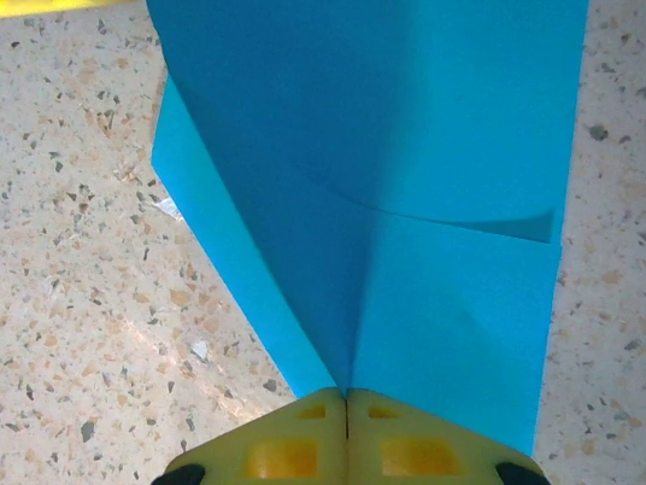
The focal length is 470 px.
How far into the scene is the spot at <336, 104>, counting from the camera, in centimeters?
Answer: Approx. 10.9 centimeters.
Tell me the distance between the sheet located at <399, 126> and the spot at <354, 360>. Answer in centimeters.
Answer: Approx. 5.4 centimeters.
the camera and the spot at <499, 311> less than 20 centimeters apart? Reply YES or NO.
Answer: YES.
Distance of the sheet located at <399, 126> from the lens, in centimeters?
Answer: Approx. 10.6 centimeters.
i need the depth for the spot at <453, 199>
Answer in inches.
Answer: Approx. 4.0 inches.
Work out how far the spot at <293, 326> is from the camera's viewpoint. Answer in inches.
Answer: Approx. 4.3 inches.
